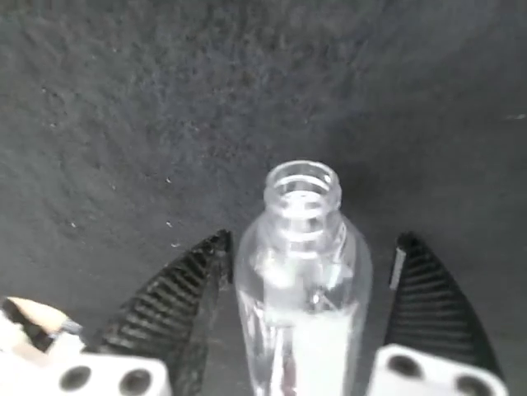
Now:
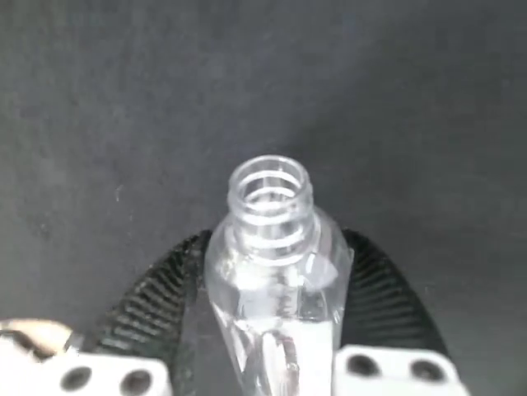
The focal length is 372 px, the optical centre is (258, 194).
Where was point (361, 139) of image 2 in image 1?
[464, 241]
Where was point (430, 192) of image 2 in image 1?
[510, 302]
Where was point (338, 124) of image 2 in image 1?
[445, 222]
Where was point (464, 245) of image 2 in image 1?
[519, 350]
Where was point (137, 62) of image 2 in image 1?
[243, 108]
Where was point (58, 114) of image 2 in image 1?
[130, 133]
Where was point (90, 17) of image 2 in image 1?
[205, 51]
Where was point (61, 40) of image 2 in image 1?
[160, 64]
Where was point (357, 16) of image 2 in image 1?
[515, 132]
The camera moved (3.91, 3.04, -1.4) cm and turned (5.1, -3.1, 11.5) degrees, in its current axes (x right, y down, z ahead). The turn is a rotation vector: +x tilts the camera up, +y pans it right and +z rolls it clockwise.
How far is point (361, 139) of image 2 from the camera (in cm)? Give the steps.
Match in image 1: (464, 241)
Lens distortion: small
With the camera's turn undone = (464, 241) rotated by (-5.1, 3.1, -11.5) degrees = (502, 231)
Parallax in x = 502 − 361 = 141 px
Pixels from centre = 502 − 258 = 244 px
Depth = (focal length × move right − pixels from centre × move ahead) ÷ parallax = (372 × 3.91 − 244 × (-1.4)) ÷ 141 = (1454.52 − (-341.6)) ÷ 141 = 1796.12 ÷ 141 = 12.7 cm
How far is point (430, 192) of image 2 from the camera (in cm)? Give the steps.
Match in image 1: (510, 302)
Lens distortion: small
With the camera's turn undone = (510, 302) rotated by (-5.1, 3.1, -11.5) degrees = (569, 285)
Parallax in x = 569 − 430 = 139 px
Pixels from centre = 569 − 258 = 311 px
Depth = (focal length × move right − pixels from centre × move ahead) ÷ parallax = (372 × 3.91 − 311 × (-1.4)) ÷ 139 = (1454.52 − (-435.4)) ÷ 139 = 1889.92 ÷ 139 = 13.6 cm
